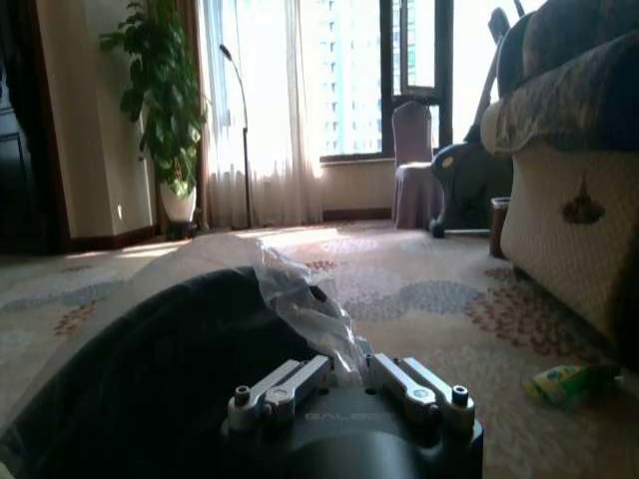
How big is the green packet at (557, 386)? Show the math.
Real size ≈ 20.5 cm
Edge pixels: (524, 387), (609, 385)
Size in the image = √((609 − 524)² + (387 − 385)²) = 85 px
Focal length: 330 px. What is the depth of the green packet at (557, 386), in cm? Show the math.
Distance = focal length × real size ÷ size in the image = 330 × 20.5 ÷ 85 = 79.6 cm
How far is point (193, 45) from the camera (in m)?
3.452
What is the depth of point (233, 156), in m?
3.567
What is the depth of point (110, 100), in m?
2.857
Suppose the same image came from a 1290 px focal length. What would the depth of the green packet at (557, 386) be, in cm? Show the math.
Distance = focal length × real size ÷ size in the image = 1290 × 20.5 ÷ 85 = 311.1 cm
